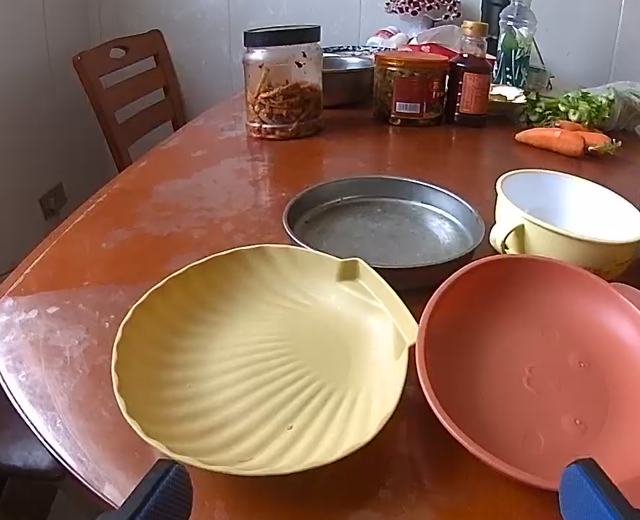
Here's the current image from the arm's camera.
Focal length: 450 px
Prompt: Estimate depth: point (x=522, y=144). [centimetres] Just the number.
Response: 52.8

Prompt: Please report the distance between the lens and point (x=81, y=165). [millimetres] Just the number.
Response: 1309

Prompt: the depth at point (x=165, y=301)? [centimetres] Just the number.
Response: 23.7

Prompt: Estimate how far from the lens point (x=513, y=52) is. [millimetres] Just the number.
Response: 695

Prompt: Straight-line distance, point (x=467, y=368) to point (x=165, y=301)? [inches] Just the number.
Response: 6.4

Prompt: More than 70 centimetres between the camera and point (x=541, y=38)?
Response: Yes

